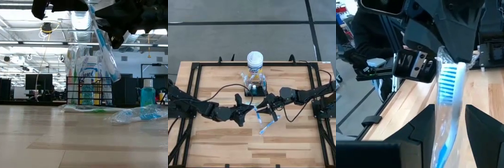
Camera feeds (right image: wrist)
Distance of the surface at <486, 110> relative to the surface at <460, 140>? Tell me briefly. Roughly 0.104 meters.
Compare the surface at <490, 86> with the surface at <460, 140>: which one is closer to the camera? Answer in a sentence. The nearer one is the surface at <460, 140>.
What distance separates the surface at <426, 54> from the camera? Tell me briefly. 0.183 meters or so.
